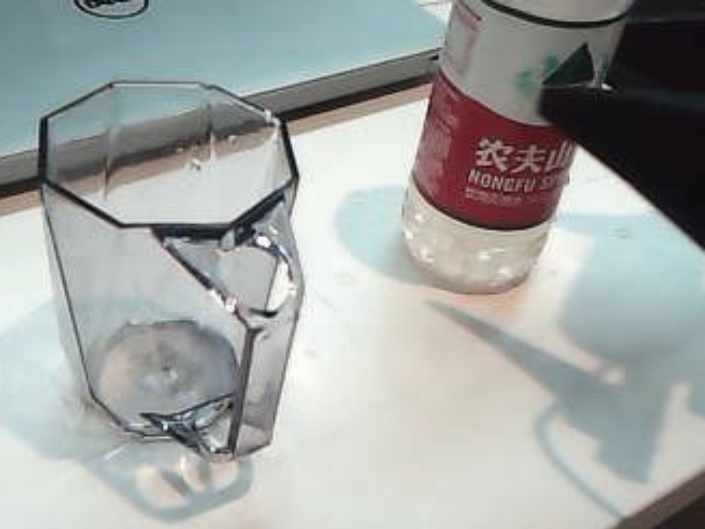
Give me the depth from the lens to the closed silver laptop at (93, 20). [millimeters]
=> 506 millimeters.
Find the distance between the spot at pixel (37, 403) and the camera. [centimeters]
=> 34.0 centimeters.
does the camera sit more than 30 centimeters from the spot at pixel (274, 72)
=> Yes.
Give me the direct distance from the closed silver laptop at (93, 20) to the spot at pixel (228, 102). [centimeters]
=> 21.8 centimeters.
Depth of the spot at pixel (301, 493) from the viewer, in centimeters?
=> 32.9 centimeters.
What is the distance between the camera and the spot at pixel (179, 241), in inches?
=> 10.4 inches.
